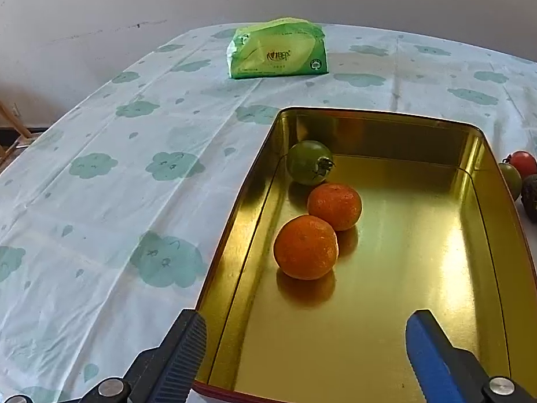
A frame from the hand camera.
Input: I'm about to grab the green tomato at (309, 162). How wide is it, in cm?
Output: Roughly 3.6cm
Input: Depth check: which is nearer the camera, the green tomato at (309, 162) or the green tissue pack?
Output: The green tomato
